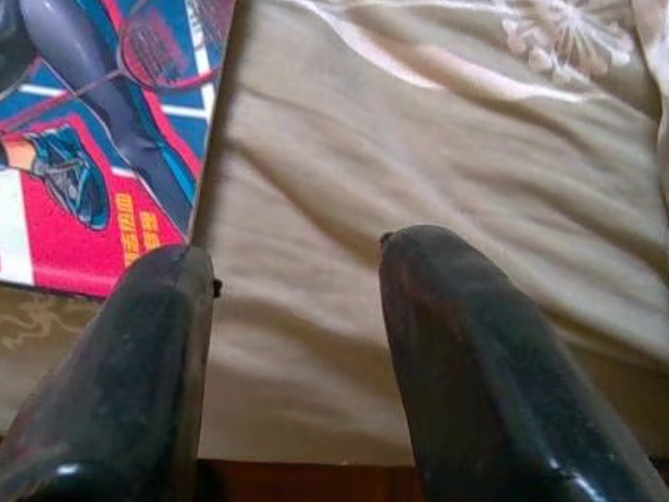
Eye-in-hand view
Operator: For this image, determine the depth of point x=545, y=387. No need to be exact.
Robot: It's 6 centimeters away.
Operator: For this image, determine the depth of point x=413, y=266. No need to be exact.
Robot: It's 9 centimeters away.
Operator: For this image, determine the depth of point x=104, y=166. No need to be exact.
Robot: It's 22 centimeters away.
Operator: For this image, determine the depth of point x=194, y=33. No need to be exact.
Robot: It's 23 centimeters away.
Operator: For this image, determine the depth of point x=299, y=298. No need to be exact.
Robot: It's 24 centimeters away.
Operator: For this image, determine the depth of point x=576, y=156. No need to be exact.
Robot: It's 25 centimeters away.
